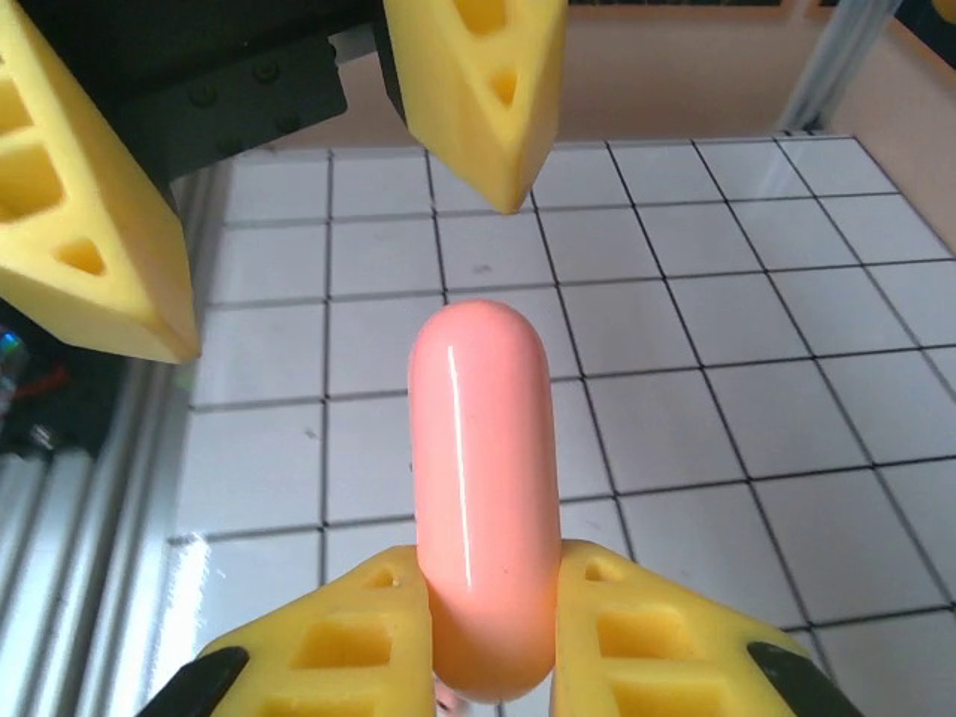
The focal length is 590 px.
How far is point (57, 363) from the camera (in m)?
0.430
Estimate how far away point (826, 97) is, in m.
0.708
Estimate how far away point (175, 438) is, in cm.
42.1
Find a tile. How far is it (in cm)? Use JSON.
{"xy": [662, 429], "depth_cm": 44.5}
